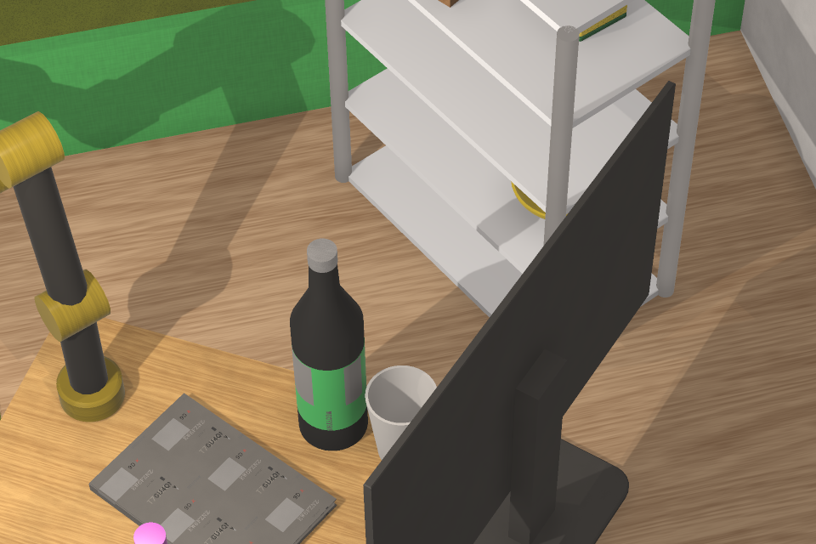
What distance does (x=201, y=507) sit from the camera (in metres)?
2.275

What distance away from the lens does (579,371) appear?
87.57 inches

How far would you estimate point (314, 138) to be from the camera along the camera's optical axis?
8.576 ft

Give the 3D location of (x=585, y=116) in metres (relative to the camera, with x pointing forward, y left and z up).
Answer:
(2.093, -0.172, 0.151)

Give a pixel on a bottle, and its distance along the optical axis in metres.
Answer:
(328, 356), 2.196 metres

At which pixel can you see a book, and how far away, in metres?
(210, 484), 2.293 metres

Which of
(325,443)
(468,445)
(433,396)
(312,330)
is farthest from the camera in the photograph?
(325,443)

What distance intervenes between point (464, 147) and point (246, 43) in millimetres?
305

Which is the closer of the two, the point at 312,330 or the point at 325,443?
the point at 312,330

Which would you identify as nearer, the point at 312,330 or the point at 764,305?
the point at 312,330

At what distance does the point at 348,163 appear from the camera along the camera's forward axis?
2545mm

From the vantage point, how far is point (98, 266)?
2.495 m

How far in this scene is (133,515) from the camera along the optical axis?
2.270 meters

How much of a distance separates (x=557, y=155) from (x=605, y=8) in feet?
0.556

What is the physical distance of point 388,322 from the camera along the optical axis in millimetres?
2440

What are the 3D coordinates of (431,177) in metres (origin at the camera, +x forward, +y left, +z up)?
(2.389, -0.026, 0.105)

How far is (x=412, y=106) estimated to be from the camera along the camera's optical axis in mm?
2454

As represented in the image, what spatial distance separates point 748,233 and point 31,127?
882mm

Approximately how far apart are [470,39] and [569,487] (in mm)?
494
